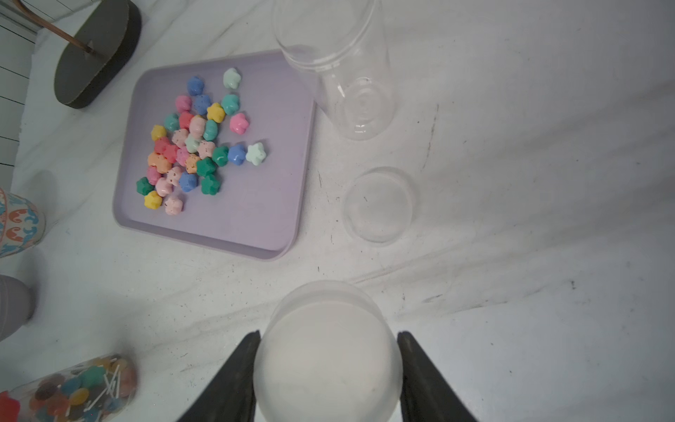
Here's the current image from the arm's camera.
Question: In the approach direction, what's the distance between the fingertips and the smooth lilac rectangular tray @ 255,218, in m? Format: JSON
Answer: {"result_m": 0.176}

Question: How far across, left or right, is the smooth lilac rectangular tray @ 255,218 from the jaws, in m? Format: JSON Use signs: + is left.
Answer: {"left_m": 0.086}

